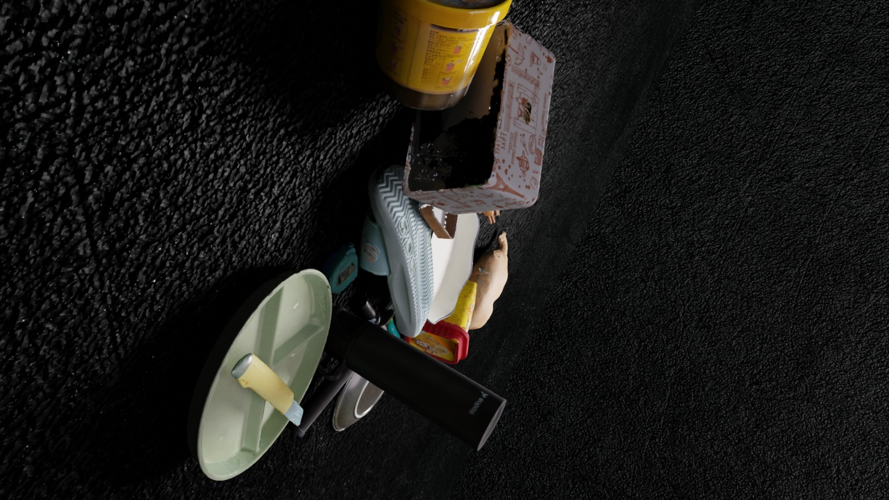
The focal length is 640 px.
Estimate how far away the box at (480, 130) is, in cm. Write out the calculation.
Opposite edges: (497, 24), (497, 215)
Actual span parallel to the image plane ≈ 21.6 cm
Span in pixels = 215 − 24 = 191 px
Depth = focal length × actual span ÷ span in pixels = 640 × 21.6 ÷ 191 = 72.4 cm
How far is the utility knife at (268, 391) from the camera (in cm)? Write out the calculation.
Opposite edges: (236, 362), (302, 416)
Actual span parallel to the image plane ≈ 8.6 cm
Span in pixels = √((302 − 236)² + (416 − 362)²) = 85 px
Depth = focal length × actual span ÷ span in pixels = 640 × 8.6 ÷ 85 = 64.8 cm
